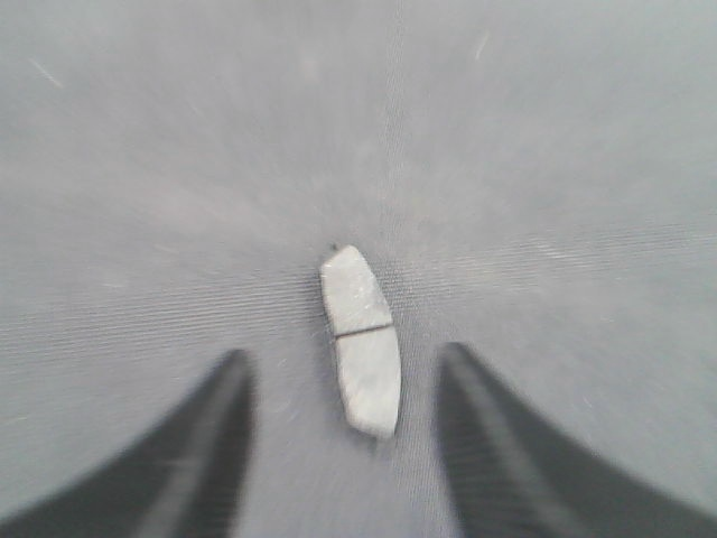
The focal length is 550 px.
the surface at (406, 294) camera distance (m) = 0.32
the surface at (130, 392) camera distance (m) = 0.28
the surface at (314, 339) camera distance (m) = 0.30
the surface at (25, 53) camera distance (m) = 0.35
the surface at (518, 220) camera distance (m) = 0.35
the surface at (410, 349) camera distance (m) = 0.31
